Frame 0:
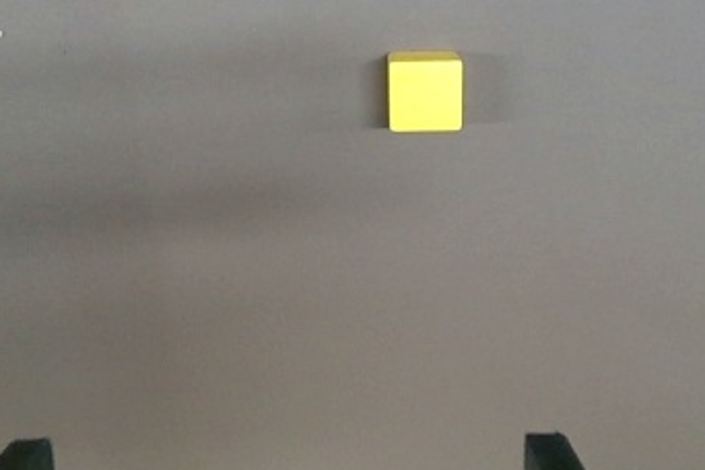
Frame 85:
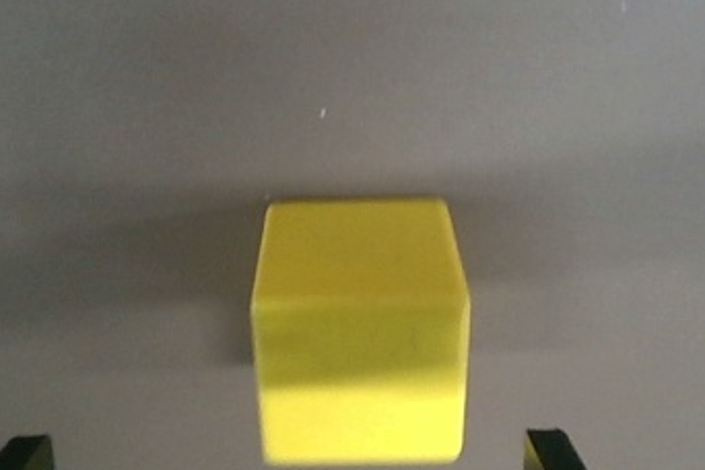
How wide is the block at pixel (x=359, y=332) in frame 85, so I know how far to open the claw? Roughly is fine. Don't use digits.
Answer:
Five centimetres.
